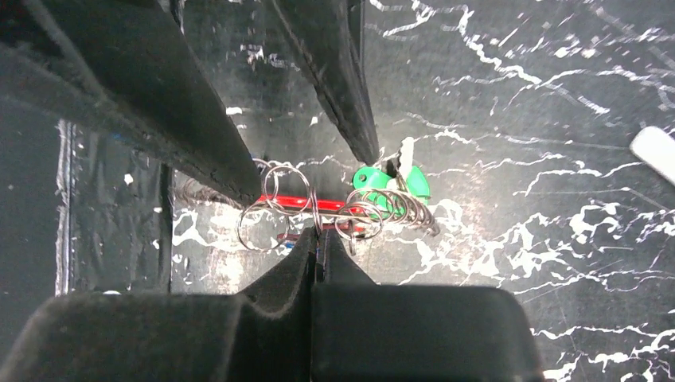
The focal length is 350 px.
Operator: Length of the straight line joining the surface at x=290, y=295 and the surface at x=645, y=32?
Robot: 347 mm
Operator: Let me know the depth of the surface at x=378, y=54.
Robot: 251 mm
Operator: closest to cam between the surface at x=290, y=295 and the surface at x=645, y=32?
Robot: the surface at x=290, y=295
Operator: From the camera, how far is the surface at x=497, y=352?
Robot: 30 mm
